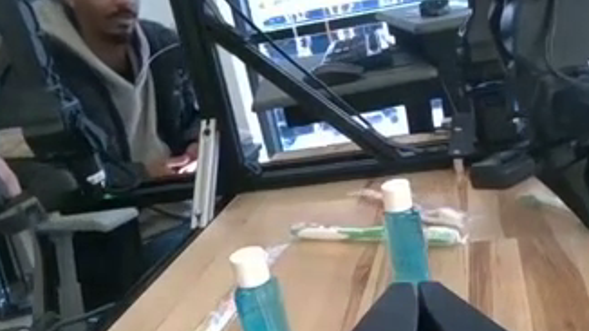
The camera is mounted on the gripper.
Can you tell me which is farther away, pixel (391, 91) or pixel (503, 118)?
Pixel (391, 91).
Tell me which of pixel (461, 15) and pixel (185, 219) is more distant from the lens.
Pixel (461, 15).
From where this photo was taken, how far away is pixel (463, 248)?
0.521 m.
What's the depth to pixel (521, 259)?
0.475 m.
Quick check: how far is pixel (461, 15) from pixel (185, 219)?
0.657 m.
Compute the depth of pixel (391, 71) in camera coordinates.
1.113 m.
How far is pixel (463, 248) away from pixel (503, 118)?
0.256 m.
